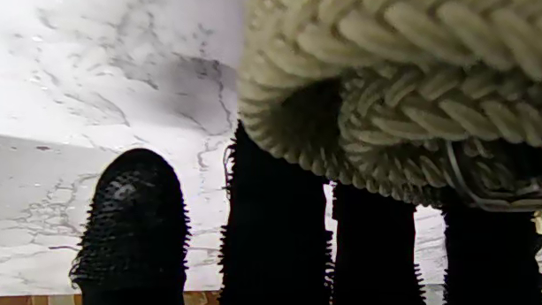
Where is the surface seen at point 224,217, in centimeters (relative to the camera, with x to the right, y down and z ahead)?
(-2.2, 3.3, 25.2)

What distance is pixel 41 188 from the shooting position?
19.3 centimetres

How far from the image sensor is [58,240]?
0.916 ft

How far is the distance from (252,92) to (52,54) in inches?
2.17

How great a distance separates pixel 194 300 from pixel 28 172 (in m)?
0.63

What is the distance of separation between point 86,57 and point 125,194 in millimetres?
30

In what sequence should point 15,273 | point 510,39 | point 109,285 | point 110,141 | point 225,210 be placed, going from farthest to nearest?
point 15,273 → point 225,210 → point 110,141 → point 109,285 → point 510,39

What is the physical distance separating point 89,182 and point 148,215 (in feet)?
0.30

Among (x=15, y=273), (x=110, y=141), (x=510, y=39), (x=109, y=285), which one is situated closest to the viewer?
(x=510, y=39)

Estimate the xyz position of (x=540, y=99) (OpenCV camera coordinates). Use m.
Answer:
(0.038, -0.008, 0.062)

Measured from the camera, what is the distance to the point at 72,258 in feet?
1.07

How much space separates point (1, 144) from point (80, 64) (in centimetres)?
5.6

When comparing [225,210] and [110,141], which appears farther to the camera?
[225,210]

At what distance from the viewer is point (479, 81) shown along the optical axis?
62mm

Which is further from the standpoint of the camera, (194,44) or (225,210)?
(225,210)

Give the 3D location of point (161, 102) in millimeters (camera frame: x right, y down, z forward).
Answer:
(-27, -13, 133)

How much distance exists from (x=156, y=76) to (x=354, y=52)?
6.9 centimetres

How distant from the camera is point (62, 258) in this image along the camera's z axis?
0.32 metres

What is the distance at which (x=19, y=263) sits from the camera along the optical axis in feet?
1.09

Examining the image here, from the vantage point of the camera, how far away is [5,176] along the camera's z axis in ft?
0.59

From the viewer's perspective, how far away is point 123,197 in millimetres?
106

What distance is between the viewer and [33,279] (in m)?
0.40

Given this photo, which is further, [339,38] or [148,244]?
[148,244]
